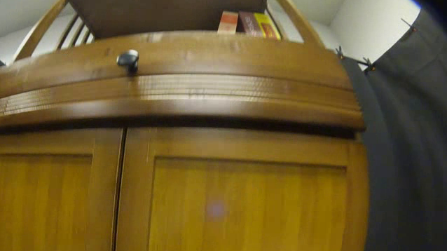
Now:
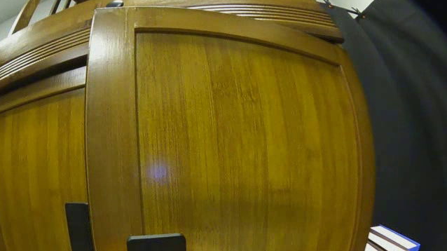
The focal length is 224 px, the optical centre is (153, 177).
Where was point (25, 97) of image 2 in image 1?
[17, 146]
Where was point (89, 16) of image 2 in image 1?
[97, 65]
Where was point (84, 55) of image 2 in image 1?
[86, 116]
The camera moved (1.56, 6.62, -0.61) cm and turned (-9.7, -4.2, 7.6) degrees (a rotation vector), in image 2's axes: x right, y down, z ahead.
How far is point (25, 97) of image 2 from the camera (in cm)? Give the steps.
Match in image 1: (17, 146)
Lens distortion: too large to triangulate
Depth ≈ 27.5 cm
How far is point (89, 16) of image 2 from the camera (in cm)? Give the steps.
Match in image 1: (97, 65)
Lens distortion: too large to triangulate
Depth ≈ 23.5 cm
